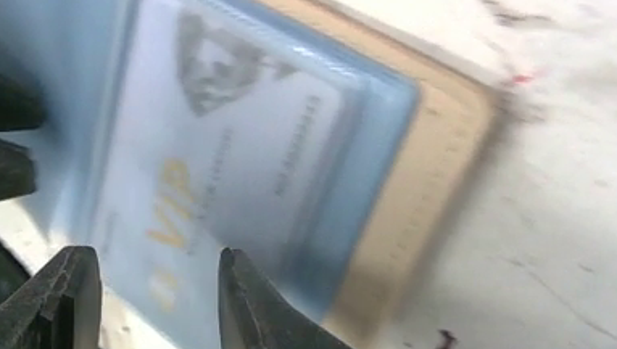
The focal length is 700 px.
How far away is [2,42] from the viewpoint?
200 mm

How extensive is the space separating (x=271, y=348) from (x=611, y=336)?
0.253 feet

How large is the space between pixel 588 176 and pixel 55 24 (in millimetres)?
136

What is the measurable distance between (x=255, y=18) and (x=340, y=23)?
20mm

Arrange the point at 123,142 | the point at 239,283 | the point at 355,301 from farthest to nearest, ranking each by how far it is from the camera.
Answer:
1. the point at 123,142
2. the point at 355,301
3. the point at 239,283

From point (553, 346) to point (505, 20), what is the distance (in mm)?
63

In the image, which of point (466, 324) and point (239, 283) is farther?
point (466, 324)

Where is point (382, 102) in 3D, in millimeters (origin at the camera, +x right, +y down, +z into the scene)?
(14, -14, 144)

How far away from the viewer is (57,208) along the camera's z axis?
0.683 feet

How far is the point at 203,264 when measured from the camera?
182 mm

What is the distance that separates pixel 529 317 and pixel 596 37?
2.15 inches

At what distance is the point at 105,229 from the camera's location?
0.20 metres

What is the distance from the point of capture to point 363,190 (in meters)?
0.15

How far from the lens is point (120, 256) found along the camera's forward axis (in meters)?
0.20

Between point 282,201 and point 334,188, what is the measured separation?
0.01 meters

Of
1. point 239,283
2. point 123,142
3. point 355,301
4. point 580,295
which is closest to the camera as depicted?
point 239,283

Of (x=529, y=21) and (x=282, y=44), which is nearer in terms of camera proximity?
(x=529, y=21)

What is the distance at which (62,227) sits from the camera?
0.689ft

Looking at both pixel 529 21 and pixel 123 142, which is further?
pixel 123 142

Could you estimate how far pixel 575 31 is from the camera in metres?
0.12

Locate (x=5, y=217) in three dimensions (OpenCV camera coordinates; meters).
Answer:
(-0.104, 0.015, 0.228)

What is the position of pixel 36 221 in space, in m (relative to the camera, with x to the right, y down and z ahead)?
(-0.089, 0.015, 0.219)

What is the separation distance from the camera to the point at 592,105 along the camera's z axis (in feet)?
0.42
